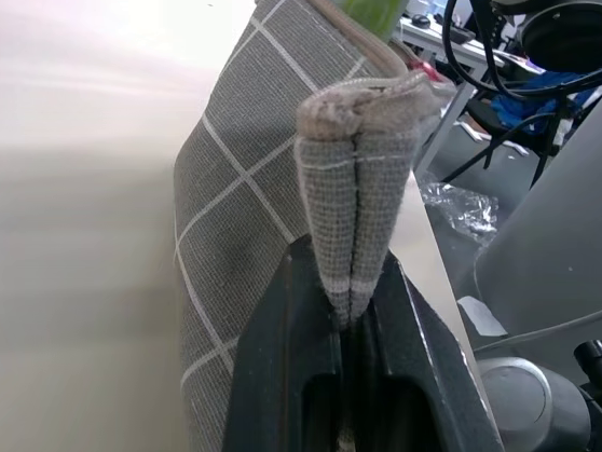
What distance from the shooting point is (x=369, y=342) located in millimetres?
61

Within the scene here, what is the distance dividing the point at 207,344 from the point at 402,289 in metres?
0.065

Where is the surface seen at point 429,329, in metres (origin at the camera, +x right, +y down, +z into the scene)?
(0.019, 0.015, 0.063)

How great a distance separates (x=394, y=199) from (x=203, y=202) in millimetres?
86

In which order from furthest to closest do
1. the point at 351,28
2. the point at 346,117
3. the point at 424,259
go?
1. the point at 424,259
2. the point at 351,28
3. the point at 346,117

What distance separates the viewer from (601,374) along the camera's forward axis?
1.437 feet

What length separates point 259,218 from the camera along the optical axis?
0.380 ft

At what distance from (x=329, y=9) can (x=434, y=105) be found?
6.6 centimetres

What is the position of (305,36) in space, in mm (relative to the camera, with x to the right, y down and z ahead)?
(1, -54, 121)

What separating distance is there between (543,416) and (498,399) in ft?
0.102

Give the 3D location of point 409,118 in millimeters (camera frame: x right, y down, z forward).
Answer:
(15, -15, 60)

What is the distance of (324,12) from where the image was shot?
117 millimetres

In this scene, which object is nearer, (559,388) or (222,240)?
(222,240)

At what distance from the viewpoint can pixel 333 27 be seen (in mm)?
115

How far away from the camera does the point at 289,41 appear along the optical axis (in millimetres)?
125

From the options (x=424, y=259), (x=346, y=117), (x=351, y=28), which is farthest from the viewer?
(x=424, y=259)

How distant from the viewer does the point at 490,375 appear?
1.132ft

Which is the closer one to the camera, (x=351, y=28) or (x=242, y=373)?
(x=242, y=373)

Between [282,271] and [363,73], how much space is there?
0.061 metres

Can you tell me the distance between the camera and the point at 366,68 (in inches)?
4.18

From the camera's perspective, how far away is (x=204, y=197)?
0.136 meters

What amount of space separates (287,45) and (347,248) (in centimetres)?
8.6

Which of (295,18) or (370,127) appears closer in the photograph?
(370,127)
